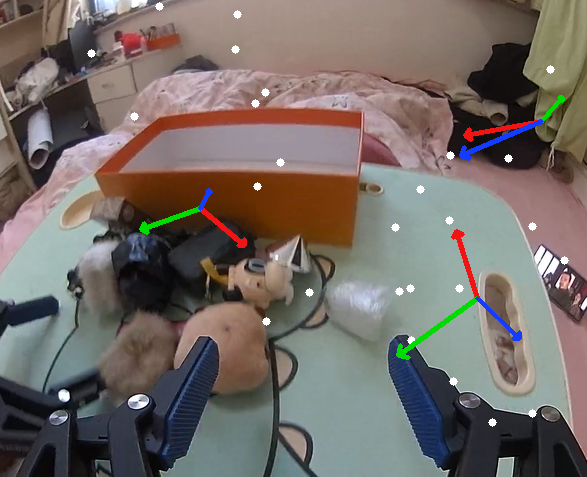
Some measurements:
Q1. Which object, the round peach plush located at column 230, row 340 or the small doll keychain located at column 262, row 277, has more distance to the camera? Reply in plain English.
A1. For the round peach plush located at column 230, row 340 versus the small doll keychain located at column 262, row 277, the deeper object is the small doll keychain.

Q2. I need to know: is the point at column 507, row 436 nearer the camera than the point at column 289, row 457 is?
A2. yes

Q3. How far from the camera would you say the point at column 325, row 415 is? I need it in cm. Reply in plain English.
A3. The depth of the point at column 325, row 415 is 15 centimeters.

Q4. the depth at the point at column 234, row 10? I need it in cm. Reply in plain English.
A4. From where the picture was taken, the point at column 234, row 10 is about 119 centimeters away.

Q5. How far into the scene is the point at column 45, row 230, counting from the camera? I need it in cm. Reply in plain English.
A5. The estimated depth of the point at column 45, row 230 from the camera is 29 centimeters.

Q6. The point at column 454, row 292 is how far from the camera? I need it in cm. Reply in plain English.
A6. The point at column 454, row 292 sits 20 centimeters from the camera.

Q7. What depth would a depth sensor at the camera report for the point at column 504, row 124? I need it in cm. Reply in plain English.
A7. The distance from the camera to the point at column 504, row 124 is 89 centimeters.

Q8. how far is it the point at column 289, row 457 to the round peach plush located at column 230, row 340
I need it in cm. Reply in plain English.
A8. In the real scene, the point at column 289, row 457 and the round peach plush located at column 230, row 340 are separated by 7 centimeters, point to point.

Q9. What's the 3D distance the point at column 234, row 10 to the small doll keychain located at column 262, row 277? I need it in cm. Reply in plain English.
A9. The distance from the point at column 234, row 10 to the small doll keychain located at column 262, row 277 is 159 centimeters.

